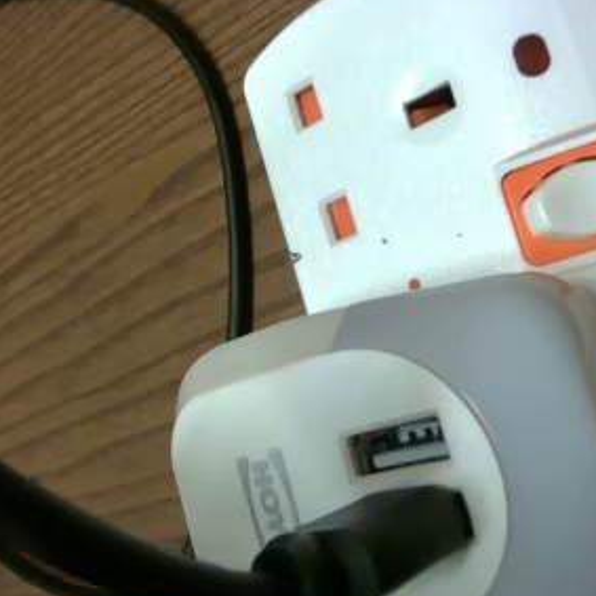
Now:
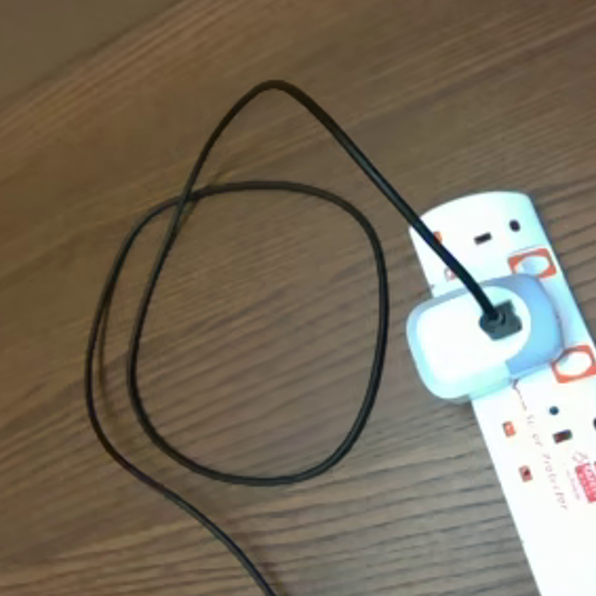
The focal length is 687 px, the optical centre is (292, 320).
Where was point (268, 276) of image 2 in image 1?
[53, 191]
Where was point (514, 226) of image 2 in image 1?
[534, 58]
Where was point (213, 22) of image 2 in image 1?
out of view
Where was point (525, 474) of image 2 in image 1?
out of view
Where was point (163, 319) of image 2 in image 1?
out of view
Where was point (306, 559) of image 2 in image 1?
out of view
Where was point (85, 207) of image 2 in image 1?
out of view
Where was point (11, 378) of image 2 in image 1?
out of view
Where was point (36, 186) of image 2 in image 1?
out of view
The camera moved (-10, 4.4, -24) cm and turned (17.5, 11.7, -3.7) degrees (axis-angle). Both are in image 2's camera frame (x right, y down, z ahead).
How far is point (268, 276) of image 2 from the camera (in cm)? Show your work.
Match in image 1: (53, 191)
Lens distortion: small
Without the rotation = (53, 191) rotated by (-17.5, -11.7, 3.7) degrees = (-112, 380)
Parallax in x = -112 - 268 = -380 px
Pixels from centre = -112 - 292 = -404 px
Depth = (focal length · move right - pixels from centre · move ahead) / parallax = (687 · (-10) - (-404) · (-24)) / (-380) = (-6870 - 9696) / (-380) = -16566 / (-380) = 43.6 cm
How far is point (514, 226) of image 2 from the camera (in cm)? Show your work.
Match in image 1: (534, 58)
Lens distortion: small
Without the rotation = (534, 58) rotated by (-17.5, -11.7, 3.7) degrees = (383, 297)
Parallax in x = 383 - 514 = -131 px
Pixels from centre = 383 - 292 = 91 px
Depth = (focal length · move right - pixels from centre · move ahead) / parallax = (687 · (-10) - 91 · (-24)) / (-131) = (-6870 - (-2184)) / (-131) = -4686 / (-131) = 35.8 cm
